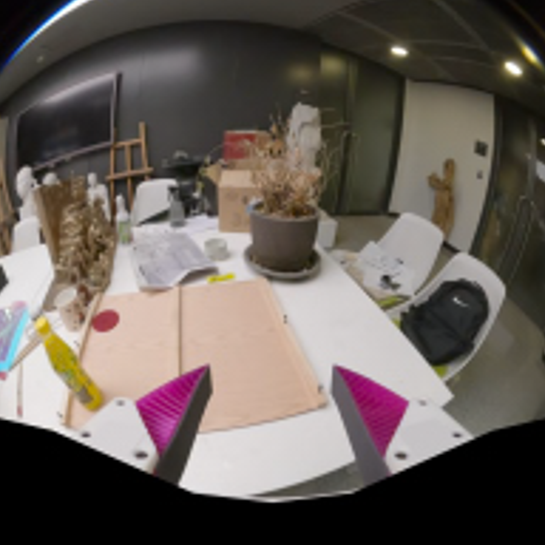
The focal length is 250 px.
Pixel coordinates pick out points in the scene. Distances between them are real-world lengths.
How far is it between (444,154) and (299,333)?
379.3cm

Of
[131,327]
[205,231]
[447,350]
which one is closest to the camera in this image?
[131,327]

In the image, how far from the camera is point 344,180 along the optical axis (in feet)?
11.326

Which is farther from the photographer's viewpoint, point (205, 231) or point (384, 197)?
point (384, 197)

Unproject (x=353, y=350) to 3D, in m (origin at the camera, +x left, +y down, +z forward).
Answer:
(-0.202, 0.193, 0.575)

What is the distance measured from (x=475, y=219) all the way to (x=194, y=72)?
395.8 cm

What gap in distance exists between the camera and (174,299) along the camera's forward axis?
66.6 cm

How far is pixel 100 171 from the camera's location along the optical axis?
2026 millimetres

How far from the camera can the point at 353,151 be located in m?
3.237

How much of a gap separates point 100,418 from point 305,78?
10.746 ft

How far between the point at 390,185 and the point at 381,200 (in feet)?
1.028

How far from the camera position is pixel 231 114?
2.267m

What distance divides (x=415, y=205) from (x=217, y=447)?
14.108ft

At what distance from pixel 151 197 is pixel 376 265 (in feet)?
5.806

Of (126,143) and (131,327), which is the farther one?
(126,143)

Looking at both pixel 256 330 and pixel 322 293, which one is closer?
pixel 256 330

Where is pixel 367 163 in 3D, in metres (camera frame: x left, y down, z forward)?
(-1.480, -1.713, 3.411)

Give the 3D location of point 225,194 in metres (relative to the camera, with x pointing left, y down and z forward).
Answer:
(0.203, -0.340, 1.030)

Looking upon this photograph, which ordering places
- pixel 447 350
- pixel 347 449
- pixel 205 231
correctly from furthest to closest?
pixel 205 231 > pixel 447 350 > pixel 347 449

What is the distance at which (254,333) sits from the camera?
60.8 centimetres

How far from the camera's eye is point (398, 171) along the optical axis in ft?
12.113

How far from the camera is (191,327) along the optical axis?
604 mm

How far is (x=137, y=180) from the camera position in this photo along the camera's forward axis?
2248mm
